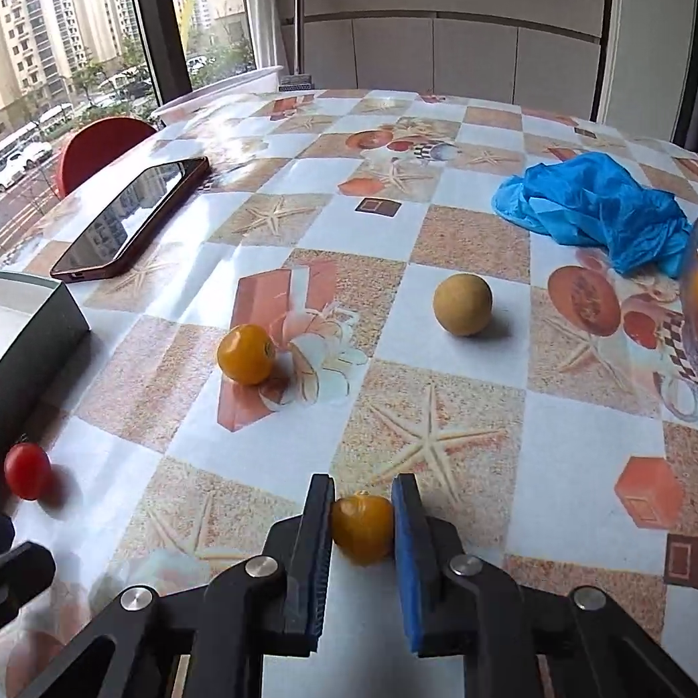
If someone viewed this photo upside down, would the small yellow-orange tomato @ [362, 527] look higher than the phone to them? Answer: yes
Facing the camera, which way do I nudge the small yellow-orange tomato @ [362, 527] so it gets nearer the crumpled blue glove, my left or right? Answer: left
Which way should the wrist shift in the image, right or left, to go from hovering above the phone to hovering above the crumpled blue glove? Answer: right
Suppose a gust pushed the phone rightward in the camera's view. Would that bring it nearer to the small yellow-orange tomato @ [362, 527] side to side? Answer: yes
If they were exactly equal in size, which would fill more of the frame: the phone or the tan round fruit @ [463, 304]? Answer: the tan round fruit
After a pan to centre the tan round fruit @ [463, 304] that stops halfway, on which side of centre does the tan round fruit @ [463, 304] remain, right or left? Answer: right
